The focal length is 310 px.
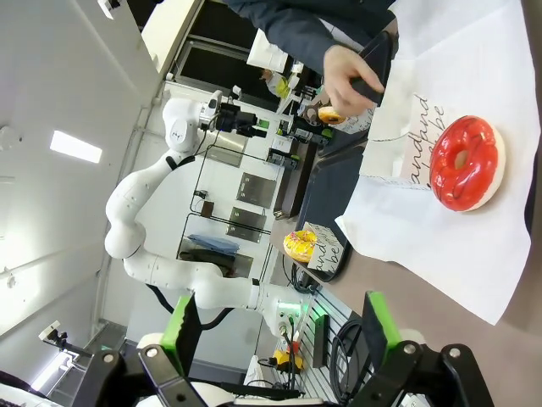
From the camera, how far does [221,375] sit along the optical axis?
4.15m

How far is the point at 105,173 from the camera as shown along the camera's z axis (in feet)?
11.64

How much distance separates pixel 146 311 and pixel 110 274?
0.77 metres

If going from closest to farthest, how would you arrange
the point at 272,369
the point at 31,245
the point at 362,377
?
the point at 362,377 → the point at 272,369 → the point at 31,245

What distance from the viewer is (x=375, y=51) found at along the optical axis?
23.51 inches

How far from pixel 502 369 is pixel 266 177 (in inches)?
178.74

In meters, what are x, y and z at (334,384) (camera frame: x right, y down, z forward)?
(0.154, 0.426, 0.654)

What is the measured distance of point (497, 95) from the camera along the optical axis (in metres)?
0.23

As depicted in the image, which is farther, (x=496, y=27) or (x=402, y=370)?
(x=496, y=27)

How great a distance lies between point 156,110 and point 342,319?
4.43m

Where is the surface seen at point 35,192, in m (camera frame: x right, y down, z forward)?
(-2.221, -0.156, 2.274)

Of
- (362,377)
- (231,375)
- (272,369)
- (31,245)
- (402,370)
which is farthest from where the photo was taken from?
(231,375)

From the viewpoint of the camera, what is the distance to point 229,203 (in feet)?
15.28

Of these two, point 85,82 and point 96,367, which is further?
point 85,82

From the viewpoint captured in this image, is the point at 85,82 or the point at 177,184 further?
the point at 177,184

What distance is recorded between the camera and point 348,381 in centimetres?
59.6

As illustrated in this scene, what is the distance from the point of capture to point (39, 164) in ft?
7.36

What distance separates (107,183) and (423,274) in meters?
4.14

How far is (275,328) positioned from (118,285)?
3.89m

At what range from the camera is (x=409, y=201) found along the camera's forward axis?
35.0cm

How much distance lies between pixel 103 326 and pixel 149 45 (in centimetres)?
428.3

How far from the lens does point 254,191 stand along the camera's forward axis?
15.374 feet

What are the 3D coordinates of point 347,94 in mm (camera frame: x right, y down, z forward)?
(118, -178, 443)
